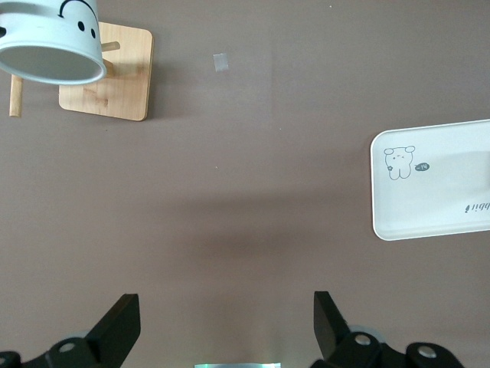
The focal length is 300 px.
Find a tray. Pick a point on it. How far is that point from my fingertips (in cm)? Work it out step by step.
Where the fingertips would meet: at (228, 299), depth ≈ 16.4 cm
Tray: at (431, 170), depth ≈ 57.2 cm
Forward = object depth − fingertip depth = 57.2 − 16.4 = 40.8 cm
Right of the fingertips ≈ 36.8 cm
Down from the fingertips ≈ -9.5 cm
Total distance = √(forward² + right² + down²) = √(40.8² + 36.8² + (-9.5)²) = 55.8 cm
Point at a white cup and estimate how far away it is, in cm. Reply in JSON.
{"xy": [50, 41], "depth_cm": 25.9}
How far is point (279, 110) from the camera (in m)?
0.555
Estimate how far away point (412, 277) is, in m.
0.616
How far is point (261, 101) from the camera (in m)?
0.552
